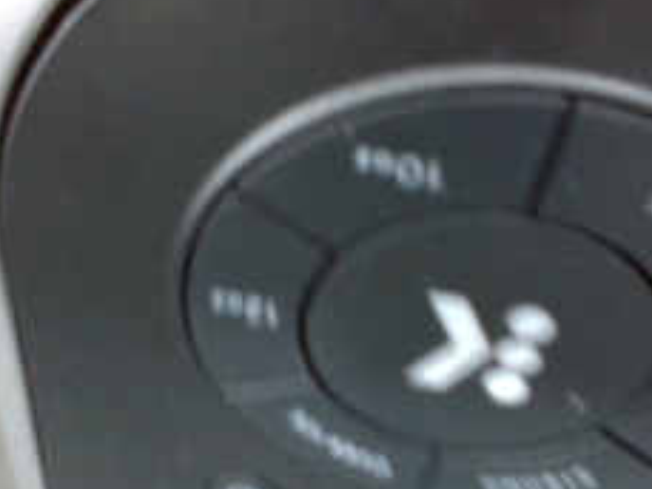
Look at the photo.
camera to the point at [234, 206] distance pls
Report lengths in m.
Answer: 0.086 m.
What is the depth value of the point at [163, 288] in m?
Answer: 0.097 m.
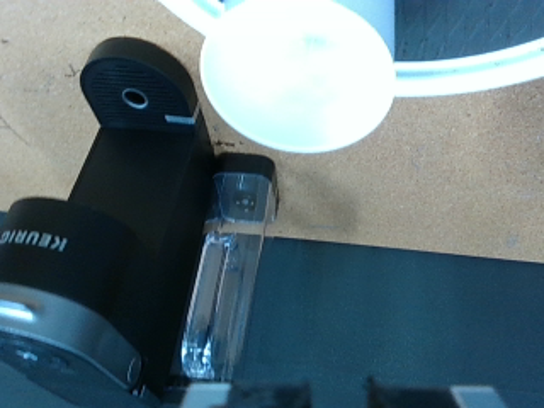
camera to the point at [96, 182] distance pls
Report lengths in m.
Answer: 0.570 m.
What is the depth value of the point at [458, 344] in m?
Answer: 0.727 m.
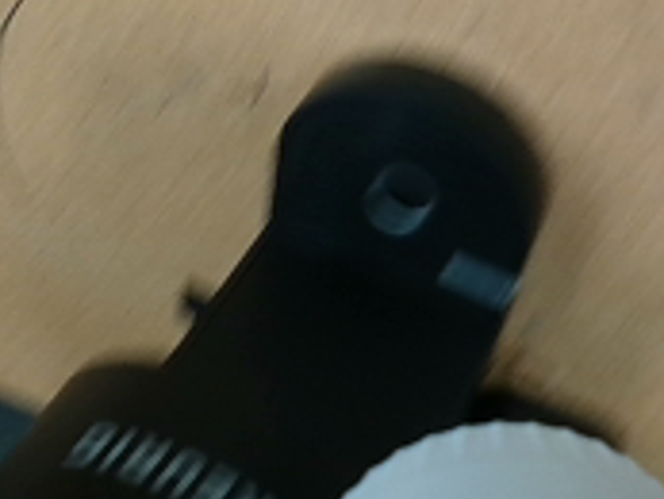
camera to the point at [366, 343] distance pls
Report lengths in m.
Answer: 0.509 m.
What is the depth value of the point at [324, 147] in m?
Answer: 0.503 m.
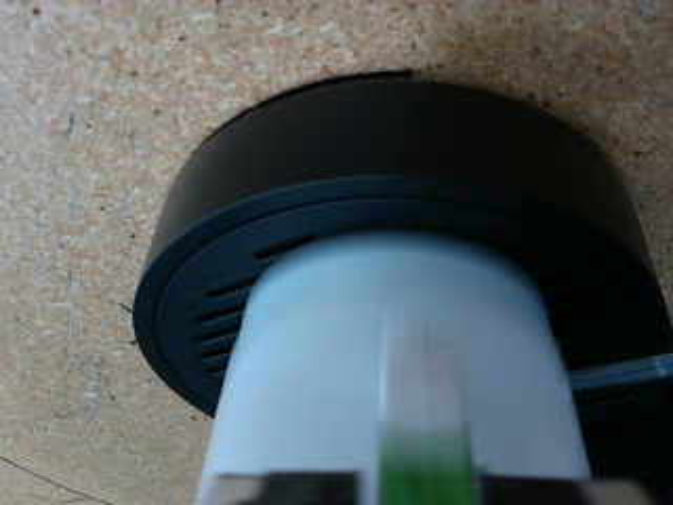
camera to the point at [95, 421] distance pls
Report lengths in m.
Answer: 0.257 m.
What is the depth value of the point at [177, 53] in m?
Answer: 0.125 m.
